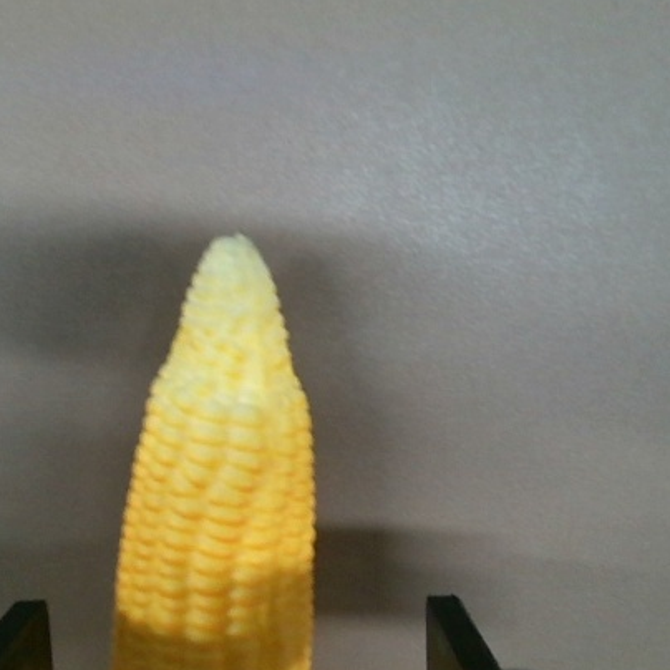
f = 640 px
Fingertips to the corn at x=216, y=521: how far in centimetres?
4.9 cm

